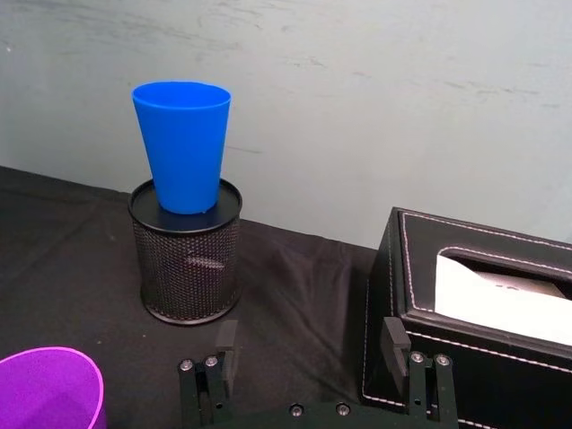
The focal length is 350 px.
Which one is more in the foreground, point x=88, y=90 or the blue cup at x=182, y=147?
the blue cup at x=182, y=147
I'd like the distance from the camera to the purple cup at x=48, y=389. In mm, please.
171 mm
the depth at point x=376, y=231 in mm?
752 mm
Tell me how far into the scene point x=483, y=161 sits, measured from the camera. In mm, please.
629 mm
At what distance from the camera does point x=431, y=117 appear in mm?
604 mm
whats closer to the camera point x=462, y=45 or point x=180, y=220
point x=180, y=220
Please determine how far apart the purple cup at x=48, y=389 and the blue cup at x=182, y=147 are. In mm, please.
147 mm
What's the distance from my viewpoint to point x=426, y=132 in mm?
619 mm
